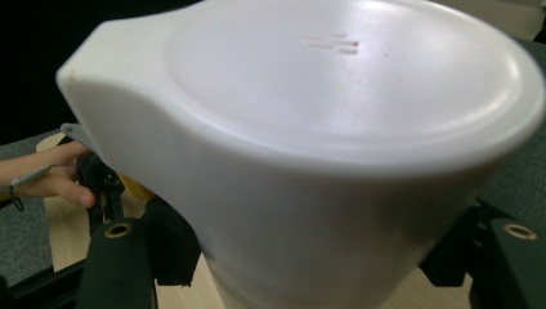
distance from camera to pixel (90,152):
13 inches
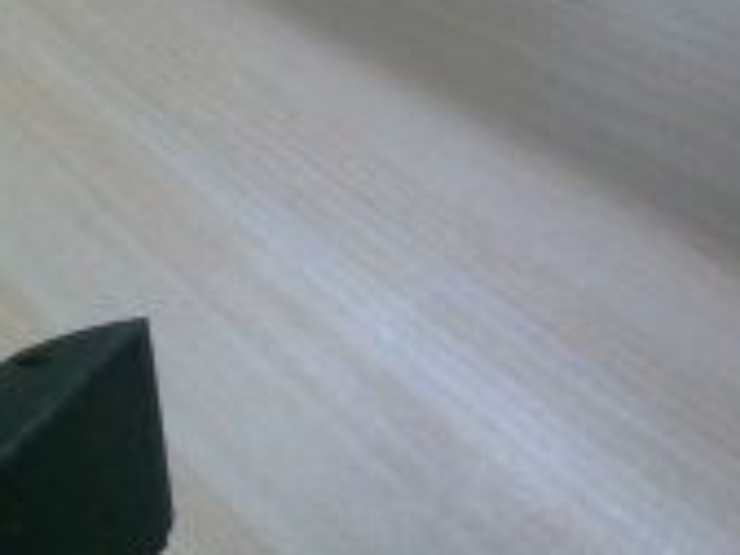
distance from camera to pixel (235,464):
5 inches
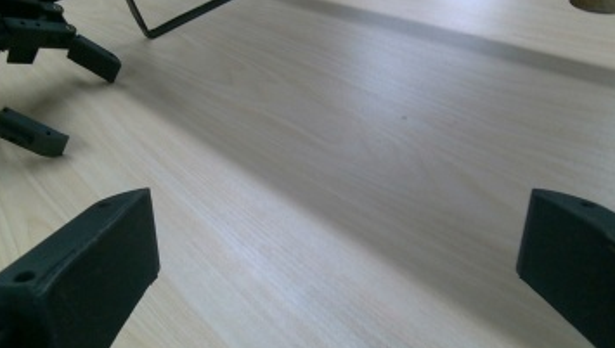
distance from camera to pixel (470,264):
6 inches
